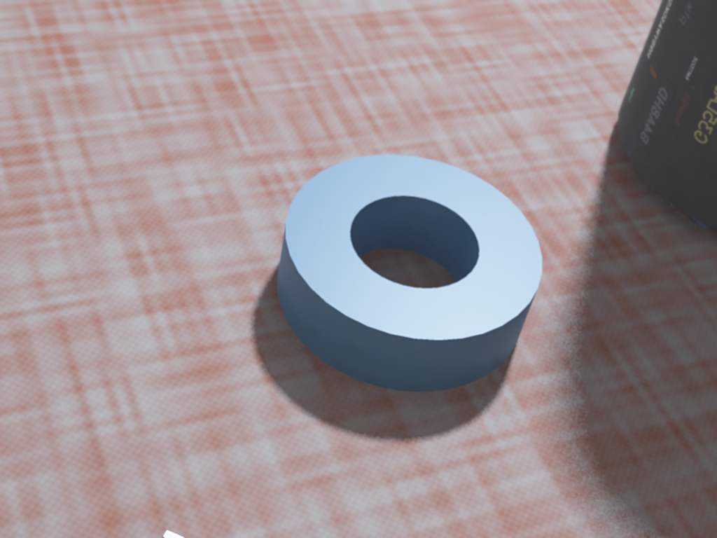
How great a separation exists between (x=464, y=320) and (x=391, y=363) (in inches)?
0.77

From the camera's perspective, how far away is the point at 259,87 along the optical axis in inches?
13.72

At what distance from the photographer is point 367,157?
0.304m

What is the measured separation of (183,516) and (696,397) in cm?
12.9

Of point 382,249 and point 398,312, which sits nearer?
point 398,312

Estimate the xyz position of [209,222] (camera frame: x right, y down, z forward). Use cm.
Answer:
(-3.9, -1.2, 30.5)

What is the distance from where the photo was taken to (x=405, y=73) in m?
0.365

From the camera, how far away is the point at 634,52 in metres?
0.393

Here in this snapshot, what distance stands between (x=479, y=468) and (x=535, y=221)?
0.087 m

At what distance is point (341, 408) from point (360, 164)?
6.7cm

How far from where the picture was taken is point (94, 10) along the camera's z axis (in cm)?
36.2

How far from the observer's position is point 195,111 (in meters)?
0.336

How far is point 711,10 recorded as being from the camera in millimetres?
298

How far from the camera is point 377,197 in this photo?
0.294m

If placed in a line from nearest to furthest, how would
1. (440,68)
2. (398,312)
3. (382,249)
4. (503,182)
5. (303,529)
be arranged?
(303,529) → (398,312) → (382,249) → (503,182) → (440,68)

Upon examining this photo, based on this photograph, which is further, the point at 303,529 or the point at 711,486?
the point at 711,486

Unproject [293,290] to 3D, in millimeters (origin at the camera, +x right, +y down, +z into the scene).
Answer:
(-15, 5, 277)

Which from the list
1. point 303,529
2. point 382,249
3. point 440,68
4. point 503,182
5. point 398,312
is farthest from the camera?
point 440,68

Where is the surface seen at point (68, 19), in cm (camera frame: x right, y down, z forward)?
(-8.8, -7.6, 35.7)

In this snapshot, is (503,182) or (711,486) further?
(503,182)

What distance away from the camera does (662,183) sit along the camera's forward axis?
33.1 cm

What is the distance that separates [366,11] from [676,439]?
0.180m

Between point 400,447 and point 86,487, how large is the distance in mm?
69
